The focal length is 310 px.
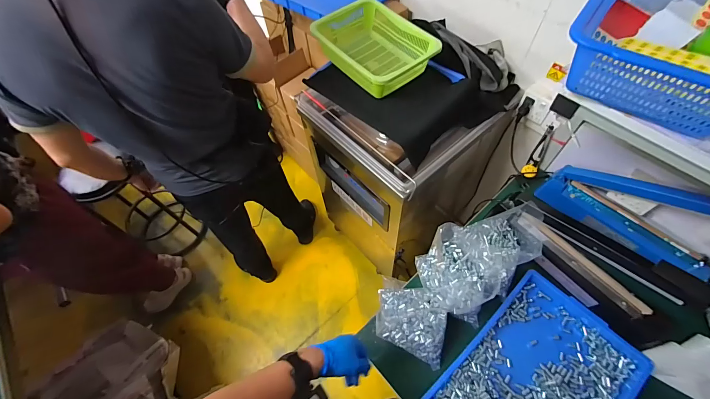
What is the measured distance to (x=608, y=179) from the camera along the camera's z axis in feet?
2.47

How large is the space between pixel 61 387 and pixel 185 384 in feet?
1.37

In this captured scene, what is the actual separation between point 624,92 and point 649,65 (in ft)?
0.19

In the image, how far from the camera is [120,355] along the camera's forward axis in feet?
3.90

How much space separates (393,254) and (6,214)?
3.535 ft

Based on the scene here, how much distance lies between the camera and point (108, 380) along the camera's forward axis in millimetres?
1101

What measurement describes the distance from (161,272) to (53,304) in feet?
1.66

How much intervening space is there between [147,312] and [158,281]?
6.30 inches

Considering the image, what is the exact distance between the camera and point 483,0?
87.2 cm

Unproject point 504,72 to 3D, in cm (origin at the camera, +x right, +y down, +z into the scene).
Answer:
(43.4, -36.9, 89.4)

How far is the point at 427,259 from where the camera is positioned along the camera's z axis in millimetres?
746

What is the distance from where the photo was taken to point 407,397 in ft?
2.21

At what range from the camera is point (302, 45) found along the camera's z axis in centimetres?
133.6

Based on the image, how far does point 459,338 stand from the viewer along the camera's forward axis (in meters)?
0.72

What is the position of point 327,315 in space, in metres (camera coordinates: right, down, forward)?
(-0.129, 0.549, 1.467)

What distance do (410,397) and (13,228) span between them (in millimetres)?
1056

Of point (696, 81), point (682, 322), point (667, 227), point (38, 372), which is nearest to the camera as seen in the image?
point (696, 81)

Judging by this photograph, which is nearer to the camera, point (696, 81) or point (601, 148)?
point (696, 81)

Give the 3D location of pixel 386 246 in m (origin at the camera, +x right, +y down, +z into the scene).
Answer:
(0.117, 0.172, 1.132)

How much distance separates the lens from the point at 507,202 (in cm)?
77.3

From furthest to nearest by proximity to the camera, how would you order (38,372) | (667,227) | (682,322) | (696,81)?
(38,372) → (667,227) → (682,322) → (696,81)

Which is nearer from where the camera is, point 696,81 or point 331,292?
point 696,81

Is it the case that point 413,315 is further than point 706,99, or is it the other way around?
point 413,315
